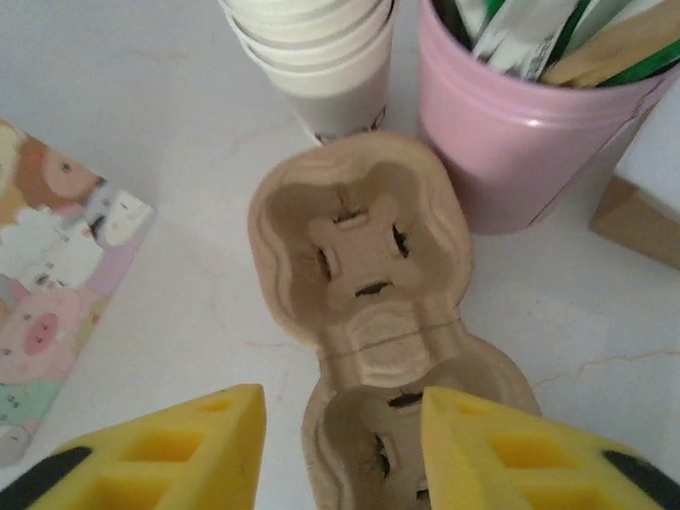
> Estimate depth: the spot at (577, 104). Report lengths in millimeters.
138 millimeters from the camera.
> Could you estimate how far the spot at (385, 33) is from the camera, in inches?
Depth: 8.0 inches.
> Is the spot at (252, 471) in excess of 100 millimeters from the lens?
nope
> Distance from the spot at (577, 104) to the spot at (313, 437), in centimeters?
Just about 17.0 centimeters.
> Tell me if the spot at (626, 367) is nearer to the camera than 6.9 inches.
nope
